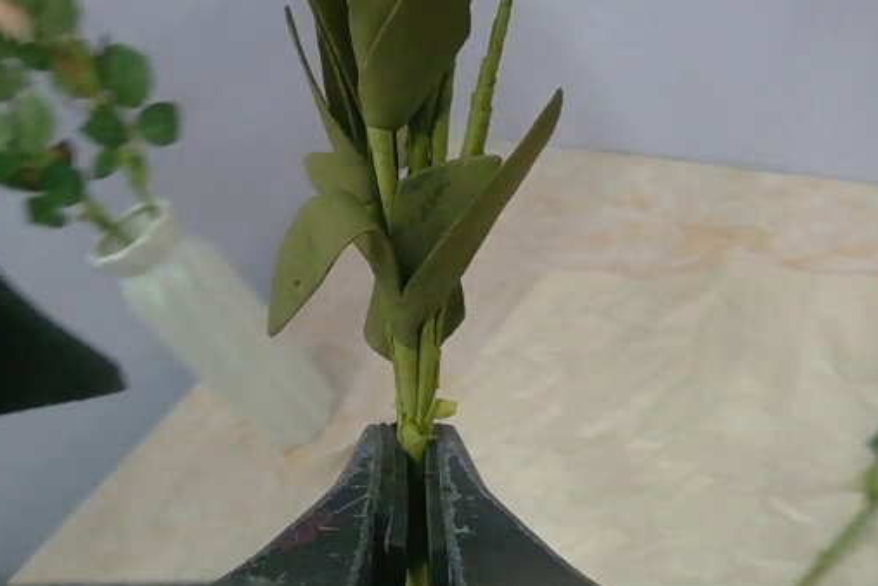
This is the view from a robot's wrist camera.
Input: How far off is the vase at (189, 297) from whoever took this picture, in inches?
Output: 22.2 inches.
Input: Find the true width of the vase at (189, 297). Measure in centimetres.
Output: 7.8 centimetres.
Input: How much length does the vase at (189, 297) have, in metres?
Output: 0.242 metres.
